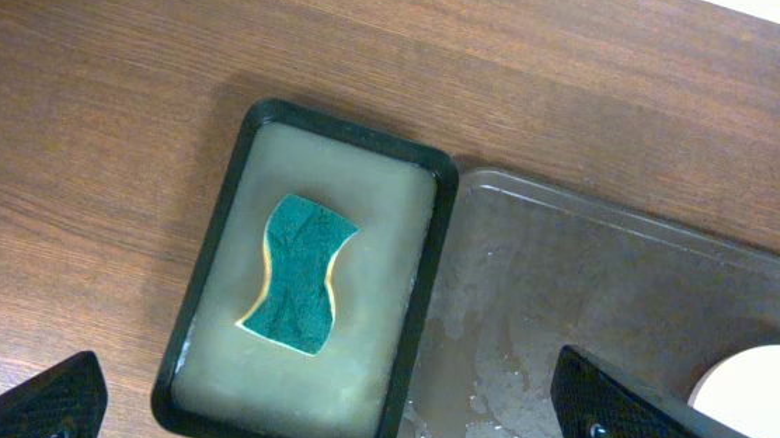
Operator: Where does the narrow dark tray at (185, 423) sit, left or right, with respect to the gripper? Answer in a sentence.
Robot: To reach the narrow dark tray at (185, 423), the hand has to go left.
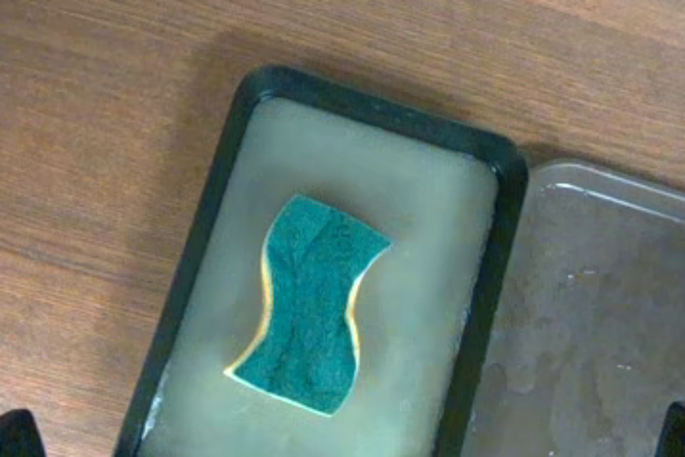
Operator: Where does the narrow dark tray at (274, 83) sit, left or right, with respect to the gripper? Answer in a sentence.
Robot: To reach the narrow dark tray at (274, 83), the hand has to go left.
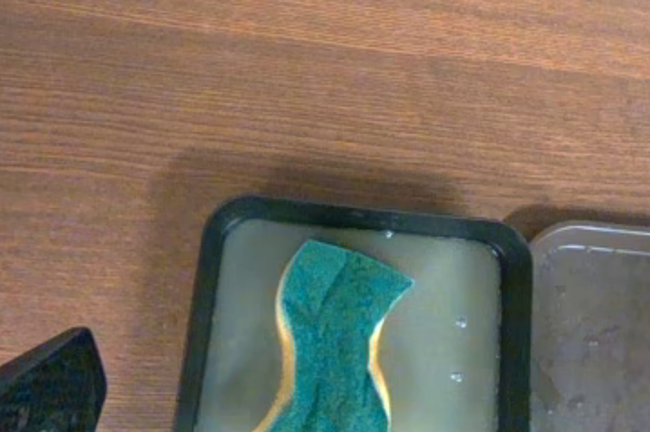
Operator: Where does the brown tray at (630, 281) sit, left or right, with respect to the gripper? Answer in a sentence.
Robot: To reach the brown tray at (630, 281), the hand has to go right.
